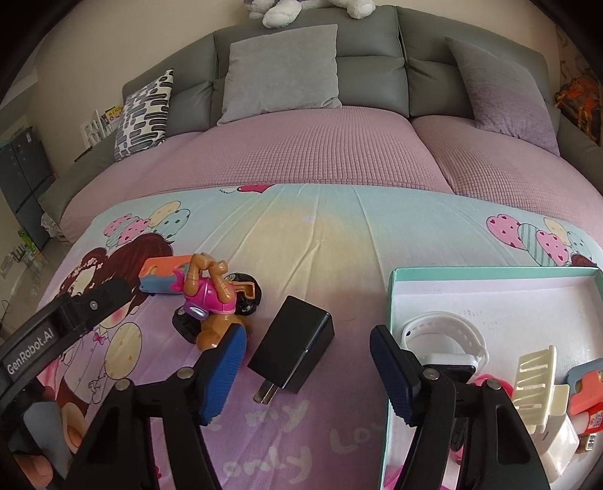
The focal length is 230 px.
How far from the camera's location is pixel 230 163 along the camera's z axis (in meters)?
0.391

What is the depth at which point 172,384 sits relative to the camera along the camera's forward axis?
0.062 m

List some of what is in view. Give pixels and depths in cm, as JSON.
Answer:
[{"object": "white watch", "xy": [445, 336], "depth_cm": 13.8}, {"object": "orange-and-blue block toy", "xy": [162, 277], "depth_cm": 19.3}, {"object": "black plug charger", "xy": [298, 339], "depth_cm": 12.3}, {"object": "black toy car", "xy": [243, 301], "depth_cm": 16.5}, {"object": "teal-rimmed white tray", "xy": [490, 270], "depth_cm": 13.4}, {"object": "pink-covered grey sofa", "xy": [302, 158], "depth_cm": 35.2}]

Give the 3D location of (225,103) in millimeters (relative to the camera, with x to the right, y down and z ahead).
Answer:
(-267, -538, 596)

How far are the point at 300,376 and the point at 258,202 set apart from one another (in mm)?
213

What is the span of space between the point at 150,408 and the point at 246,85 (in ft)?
2.610

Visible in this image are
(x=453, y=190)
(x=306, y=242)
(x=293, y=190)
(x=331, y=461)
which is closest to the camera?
(x=331, y=461)

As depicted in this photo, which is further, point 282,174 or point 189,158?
point 189,158

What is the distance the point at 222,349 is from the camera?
0.083 m

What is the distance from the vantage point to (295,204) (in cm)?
25.9

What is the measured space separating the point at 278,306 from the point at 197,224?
164 mm

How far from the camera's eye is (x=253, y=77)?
1.742ft

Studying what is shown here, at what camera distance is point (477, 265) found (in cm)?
17.0

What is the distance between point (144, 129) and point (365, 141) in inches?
36.16

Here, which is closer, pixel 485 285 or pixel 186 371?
pixel 186 371

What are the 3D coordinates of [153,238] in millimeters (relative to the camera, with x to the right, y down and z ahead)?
(-203, -37, 260)

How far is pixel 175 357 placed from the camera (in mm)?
159

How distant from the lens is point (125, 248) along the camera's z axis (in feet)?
0.845
